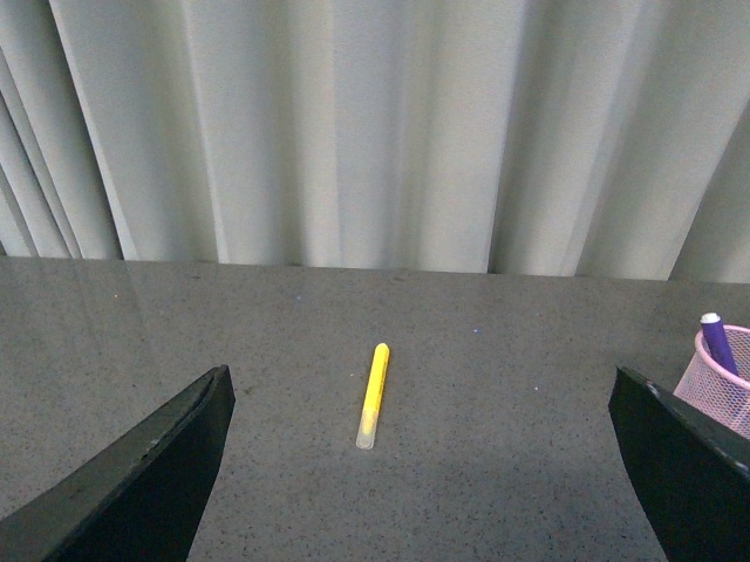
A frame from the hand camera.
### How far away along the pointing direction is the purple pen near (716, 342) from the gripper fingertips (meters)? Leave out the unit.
0.243

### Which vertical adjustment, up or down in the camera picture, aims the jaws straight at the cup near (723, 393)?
down

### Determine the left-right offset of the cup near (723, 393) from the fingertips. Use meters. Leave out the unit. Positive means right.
+0.276

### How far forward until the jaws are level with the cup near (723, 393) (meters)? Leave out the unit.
0.207

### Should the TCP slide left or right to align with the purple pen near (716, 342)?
right

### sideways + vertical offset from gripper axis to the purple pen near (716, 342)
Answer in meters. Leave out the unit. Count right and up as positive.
+0.284, -0.170

